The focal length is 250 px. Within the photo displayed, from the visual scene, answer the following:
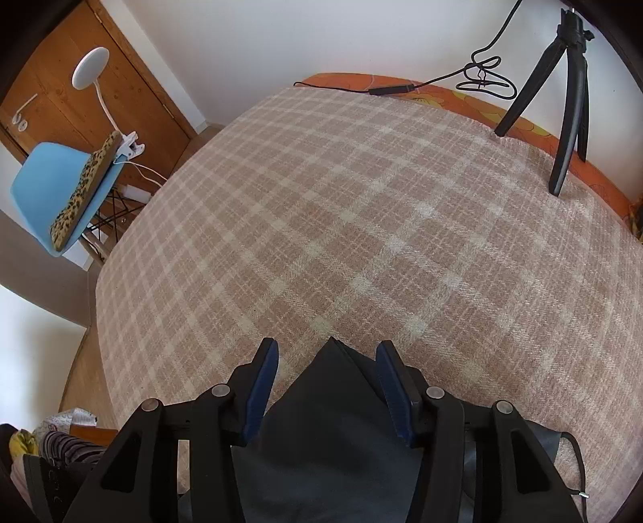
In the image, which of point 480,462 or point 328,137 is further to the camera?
point 328,137

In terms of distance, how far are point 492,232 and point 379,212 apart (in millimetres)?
92

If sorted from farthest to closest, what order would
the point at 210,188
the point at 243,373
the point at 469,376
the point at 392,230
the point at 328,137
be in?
1. the point at 210,188
2. the point at 328,137
3. the point at 392,230
4. the point at 469,376
5. the point at 243,373

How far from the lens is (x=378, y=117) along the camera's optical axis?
245 millimetres

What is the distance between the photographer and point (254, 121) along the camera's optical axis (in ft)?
1.11

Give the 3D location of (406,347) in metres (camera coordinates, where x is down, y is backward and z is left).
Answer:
(0.043, -0.143, -0.050)

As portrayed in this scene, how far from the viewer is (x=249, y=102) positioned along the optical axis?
711mm

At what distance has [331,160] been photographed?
9.08 inches

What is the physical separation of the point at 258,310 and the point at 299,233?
70 millimetres

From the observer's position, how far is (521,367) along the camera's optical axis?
0.11m

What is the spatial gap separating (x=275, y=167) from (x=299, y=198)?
0.07 metres

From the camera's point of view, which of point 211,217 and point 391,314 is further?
point 211,217

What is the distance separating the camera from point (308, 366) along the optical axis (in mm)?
143

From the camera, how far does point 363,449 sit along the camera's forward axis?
11.3 cm

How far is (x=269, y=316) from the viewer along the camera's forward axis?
0.18 meters

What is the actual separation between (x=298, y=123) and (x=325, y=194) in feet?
0.52

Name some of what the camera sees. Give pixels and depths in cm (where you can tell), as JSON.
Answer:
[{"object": "black cable", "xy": [392, 89]}, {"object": "black tripod", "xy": [574, 101]}, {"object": "blue chair", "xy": [60, 193]}, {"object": "pants", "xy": [334, 423], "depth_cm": 12.4}, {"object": "white lamp", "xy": [91, 73]}]

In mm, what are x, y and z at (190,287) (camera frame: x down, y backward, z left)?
(9, -217, 131)
